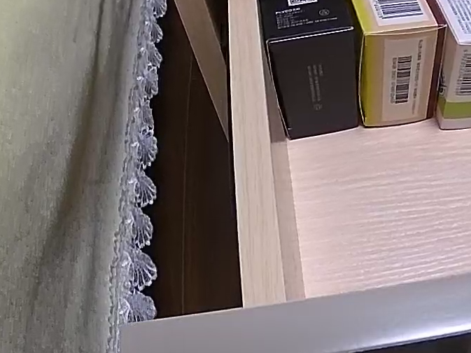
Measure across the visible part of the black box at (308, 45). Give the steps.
Physical span ≈ 4.4 cm
Edge pixels: (267, 53), (360, 36)
Span in the image = √((360 − 267)² + (53 − 36)²) = 95 px
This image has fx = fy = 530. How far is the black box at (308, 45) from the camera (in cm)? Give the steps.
Distance from the camera = focal length × physical span / span in the image = 530 × 4.4 / 95 = 24.5 cm
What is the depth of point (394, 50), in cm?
24.3
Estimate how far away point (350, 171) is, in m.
0.284
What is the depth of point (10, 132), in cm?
32.2
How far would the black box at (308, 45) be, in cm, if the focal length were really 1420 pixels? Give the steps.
Distance from the camera = focal length × physical span / span in the image = 1420 × 4.4 / 95 = 65.8 cm
